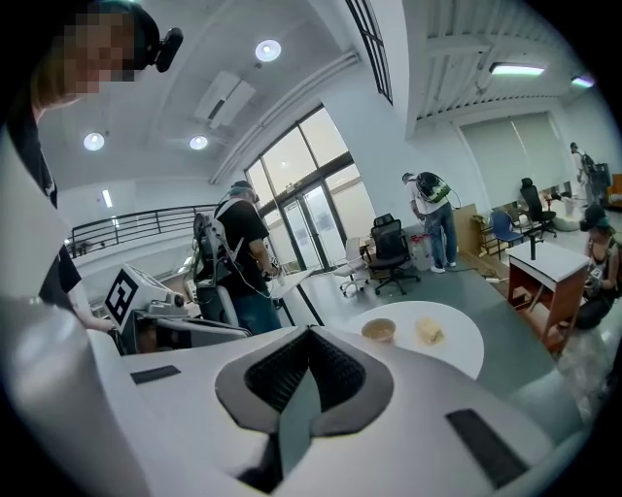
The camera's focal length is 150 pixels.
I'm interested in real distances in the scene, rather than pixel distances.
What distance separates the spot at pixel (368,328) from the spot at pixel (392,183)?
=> Straight line: 3.04 meters.
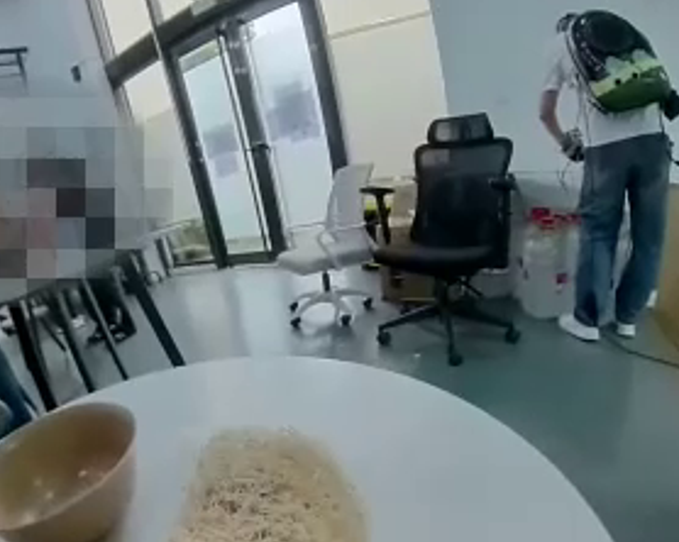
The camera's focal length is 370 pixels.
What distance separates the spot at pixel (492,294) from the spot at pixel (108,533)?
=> Straight line: 2.41 meters.
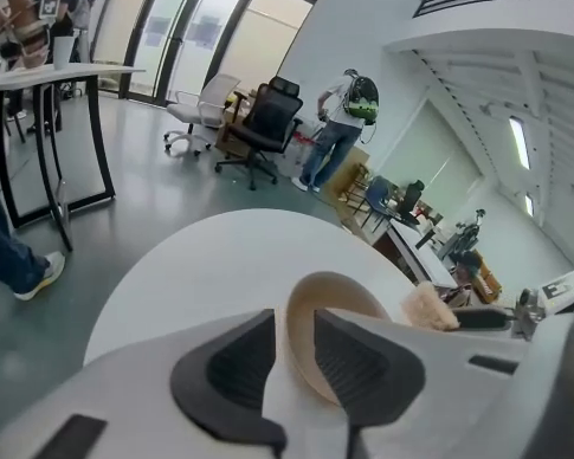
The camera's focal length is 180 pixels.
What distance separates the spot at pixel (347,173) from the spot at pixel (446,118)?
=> Straight line: 2.48 meters.
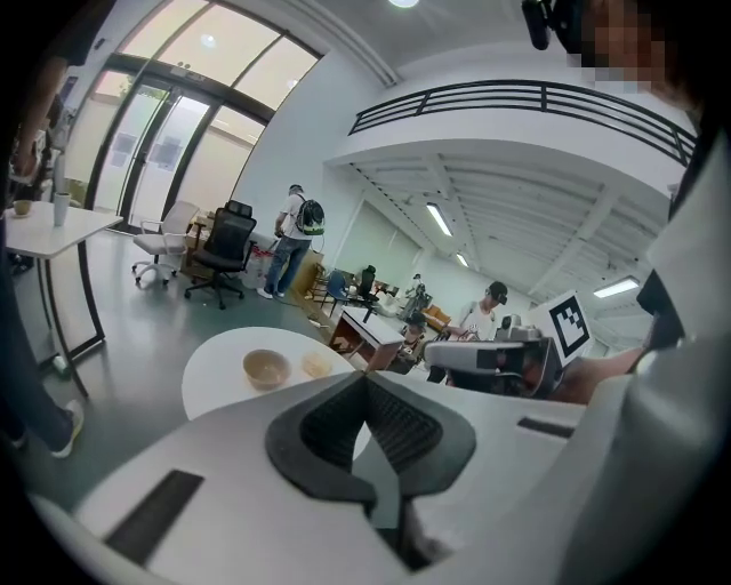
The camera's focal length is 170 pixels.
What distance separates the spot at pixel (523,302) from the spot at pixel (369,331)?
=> Straight line: 5.62 meters.
